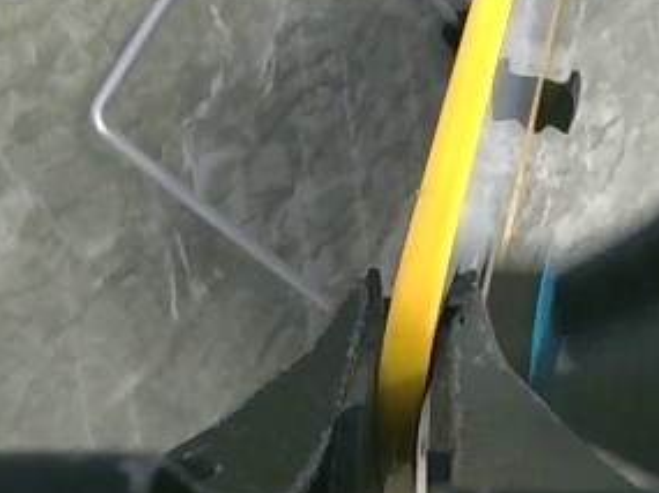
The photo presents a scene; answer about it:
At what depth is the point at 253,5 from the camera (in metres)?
0.332

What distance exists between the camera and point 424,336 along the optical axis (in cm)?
11.5

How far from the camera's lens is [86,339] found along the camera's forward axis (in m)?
0.296

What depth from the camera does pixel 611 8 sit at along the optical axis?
1.505ft

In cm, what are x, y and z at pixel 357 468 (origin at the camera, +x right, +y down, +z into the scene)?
(0.2, 1.8, 7.7)

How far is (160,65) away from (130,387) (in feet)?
0.349

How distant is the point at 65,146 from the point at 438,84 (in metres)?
0.162

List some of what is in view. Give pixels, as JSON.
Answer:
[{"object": "wire stand", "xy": [241, 75]}]

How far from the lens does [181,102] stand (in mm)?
316

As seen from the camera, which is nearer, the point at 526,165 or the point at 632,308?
the point at 632,308

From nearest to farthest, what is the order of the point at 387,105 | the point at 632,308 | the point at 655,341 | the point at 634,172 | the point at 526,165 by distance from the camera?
the point at 655,341 < the point at 632,308 < the point at 387,105 < the point at 526,165 < the point at 634,172

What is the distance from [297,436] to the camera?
0.086 metres

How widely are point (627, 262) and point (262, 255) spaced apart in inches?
5.91

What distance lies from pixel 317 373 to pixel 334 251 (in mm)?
248

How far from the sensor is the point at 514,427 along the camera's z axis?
0.284 feet

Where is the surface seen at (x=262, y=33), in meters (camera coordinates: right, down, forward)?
(-0.024, -0.078, 0.335)

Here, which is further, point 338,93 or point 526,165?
point 526,165

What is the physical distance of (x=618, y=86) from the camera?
461mm
